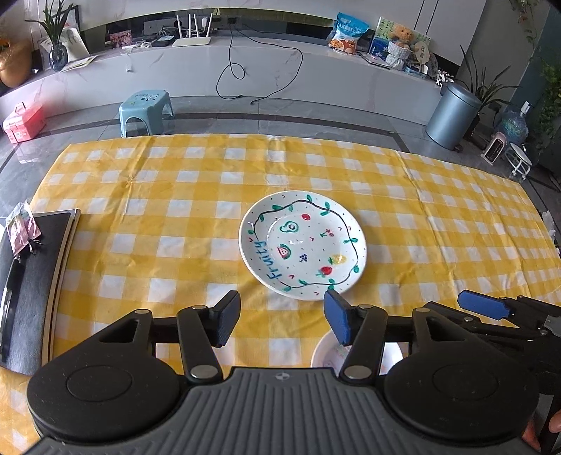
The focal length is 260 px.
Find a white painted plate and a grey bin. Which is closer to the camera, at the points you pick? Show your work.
White painted plate: at (302, 244), depth ~ 29.2 cm
Grey bin: at (458, 106), depth ~ 111.7 cm
Compare the depths: 29.2 < 111.7
Closer: white painted plate
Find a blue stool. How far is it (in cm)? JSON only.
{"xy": [147, 105], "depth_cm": 88.8}
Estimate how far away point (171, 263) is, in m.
0.261
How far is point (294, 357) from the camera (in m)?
0.226
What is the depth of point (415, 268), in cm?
30.2
